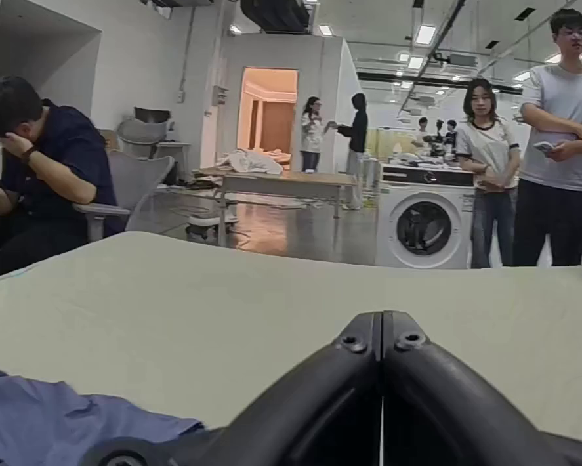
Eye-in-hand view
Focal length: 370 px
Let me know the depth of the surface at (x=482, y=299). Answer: Close to 0.881 metres.
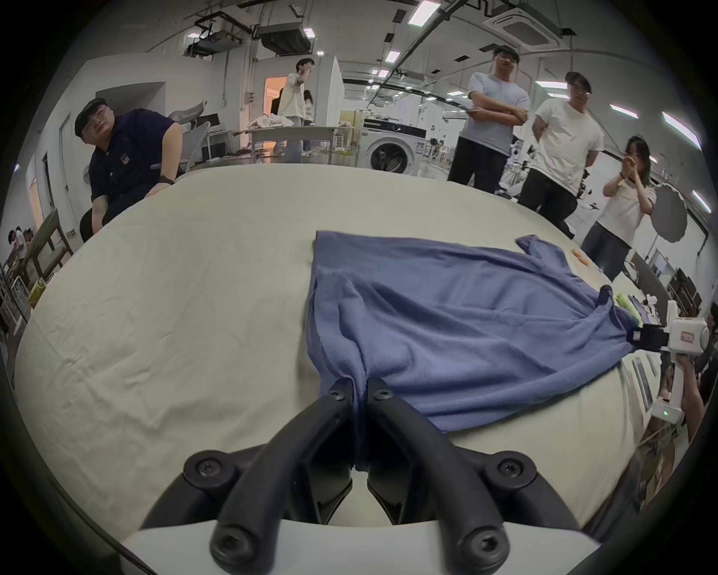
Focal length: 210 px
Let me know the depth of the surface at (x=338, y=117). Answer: Close to 5.541 metres.
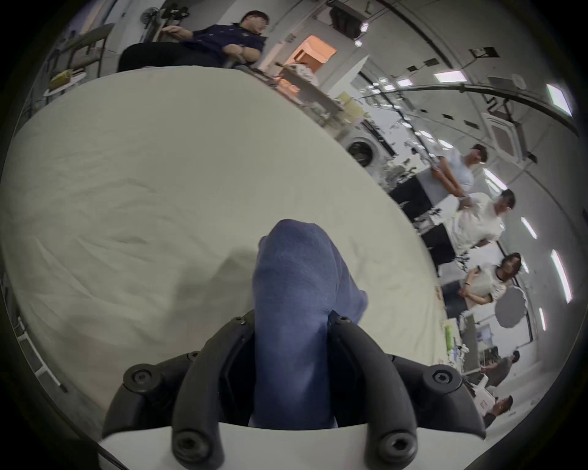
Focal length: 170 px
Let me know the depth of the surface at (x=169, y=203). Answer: Close to 0.159 metres.
